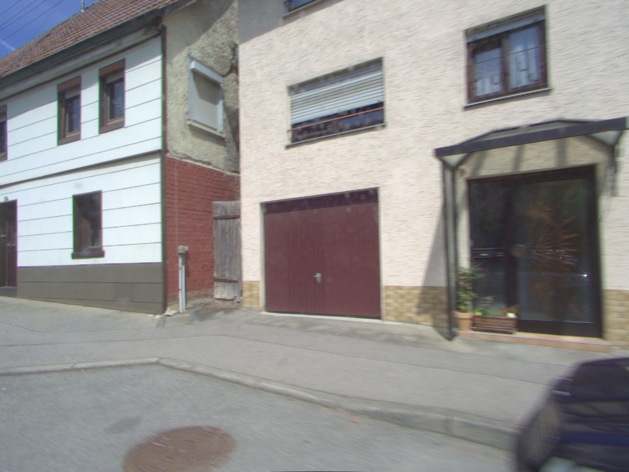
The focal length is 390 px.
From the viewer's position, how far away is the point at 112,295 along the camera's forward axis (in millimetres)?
7671

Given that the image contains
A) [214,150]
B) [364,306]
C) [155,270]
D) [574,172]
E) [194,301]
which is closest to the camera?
[574,172]

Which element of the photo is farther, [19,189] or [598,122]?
[19,189]

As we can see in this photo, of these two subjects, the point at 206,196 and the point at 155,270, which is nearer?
the point at 155,270

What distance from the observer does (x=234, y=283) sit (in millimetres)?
7772

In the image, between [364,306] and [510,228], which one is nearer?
[510,228]

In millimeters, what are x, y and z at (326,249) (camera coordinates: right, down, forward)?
(202, 229, 6812)

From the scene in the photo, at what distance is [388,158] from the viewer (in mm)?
6142

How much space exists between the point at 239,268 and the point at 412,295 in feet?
11.7

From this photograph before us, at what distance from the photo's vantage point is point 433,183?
18.9 feet

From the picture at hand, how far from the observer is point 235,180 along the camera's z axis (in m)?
8.92

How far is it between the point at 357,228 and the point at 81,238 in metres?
6.12

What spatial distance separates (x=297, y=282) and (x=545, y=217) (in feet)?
13.3

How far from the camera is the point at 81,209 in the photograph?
8.47 m

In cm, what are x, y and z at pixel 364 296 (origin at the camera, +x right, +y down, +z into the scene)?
(82, 97, 637)

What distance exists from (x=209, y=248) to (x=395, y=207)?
13.4 feet

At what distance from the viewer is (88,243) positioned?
8498 mm

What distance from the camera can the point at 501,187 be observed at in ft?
17.3

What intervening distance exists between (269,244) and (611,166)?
538cm

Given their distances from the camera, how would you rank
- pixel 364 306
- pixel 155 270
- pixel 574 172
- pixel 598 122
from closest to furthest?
pixel 598 122, pixel 574 172, pixel 364 306, pixel 155 270

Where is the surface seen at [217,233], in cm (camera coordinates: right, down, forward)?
(-205, -6, 816)

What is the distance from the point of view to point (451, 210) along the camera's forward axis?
5.56 metres

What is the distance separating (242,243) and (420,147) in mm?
3869
